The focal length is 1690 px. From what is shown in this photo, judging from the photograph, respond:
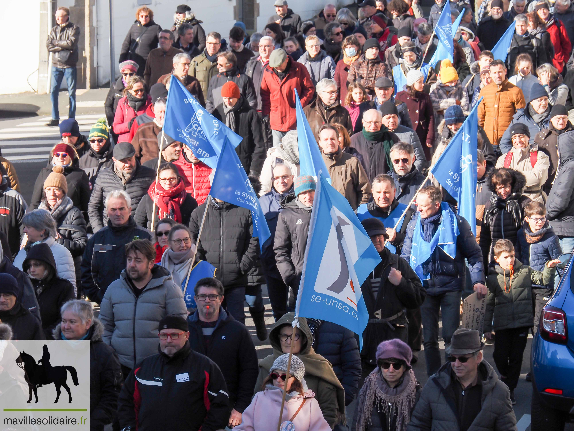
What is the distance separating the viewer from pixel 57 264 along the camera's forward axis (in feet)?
48.5

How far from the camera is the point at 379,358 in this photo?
11.0 metres

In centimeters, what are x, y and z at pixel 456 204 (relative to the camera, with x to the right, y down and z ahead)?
(193, -12, 1925)

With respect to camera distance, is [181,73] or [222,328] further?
[181,73]

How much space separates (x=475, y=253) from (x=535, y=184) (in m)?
5.67

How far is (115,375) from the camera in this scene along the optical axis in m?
11.9

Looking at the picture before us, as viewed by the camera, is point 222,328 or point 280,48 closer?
point 222,328

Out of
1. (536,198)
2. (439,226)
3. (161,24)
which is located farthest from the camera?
(161,24)

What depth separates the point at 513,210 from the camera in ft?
60.3

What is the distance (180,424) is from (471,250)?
5.10m

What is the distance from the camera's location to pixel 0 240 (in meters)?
16.1

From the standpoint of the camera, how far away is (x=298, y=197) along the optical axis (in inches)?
638

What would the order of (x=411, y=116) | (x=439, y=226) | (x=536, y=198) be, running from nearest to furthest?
(x=439, y=226), (x=536, y=198), (x=411, y=116)

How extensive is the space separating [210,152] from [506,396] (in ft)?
24.6

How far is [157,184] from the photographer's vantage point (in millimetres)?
17625

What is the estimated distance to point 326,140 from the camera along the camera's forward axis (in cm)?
1880

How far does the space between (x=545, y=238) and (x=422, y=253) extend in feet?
8.54

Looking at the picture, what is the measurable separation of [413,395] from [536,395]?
1.65 metres

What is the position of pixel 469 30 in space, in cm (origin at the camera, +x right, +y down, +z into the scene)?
(368, -372, 3419)

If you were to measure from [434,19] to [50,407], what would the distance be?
88.6ft

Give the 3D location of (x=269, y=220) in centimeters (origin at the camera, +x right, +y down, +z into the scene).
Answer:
(-18, 5, 1778)

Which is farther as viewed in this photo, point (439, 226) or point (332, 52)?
point (332, 52)

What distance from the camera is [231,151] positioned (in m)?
16.2
